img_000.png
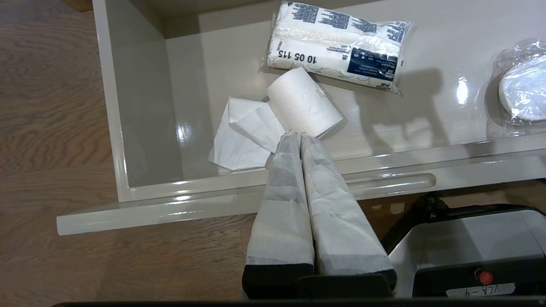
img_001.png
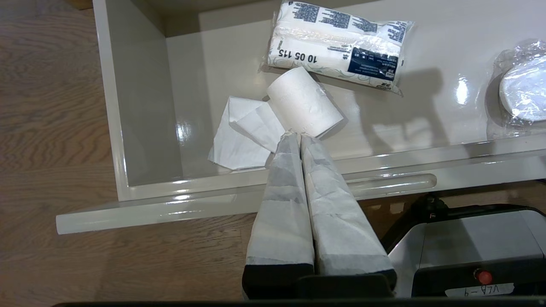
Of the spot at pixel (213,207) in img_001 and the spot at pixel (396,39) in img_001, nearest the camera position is the spot at pixel (213,207) in img_001.
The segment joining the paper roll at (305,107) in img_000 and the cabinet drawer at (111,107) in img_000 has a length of 9.6 inches.
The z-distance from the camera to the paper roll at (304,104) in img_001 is 15.4 inches.
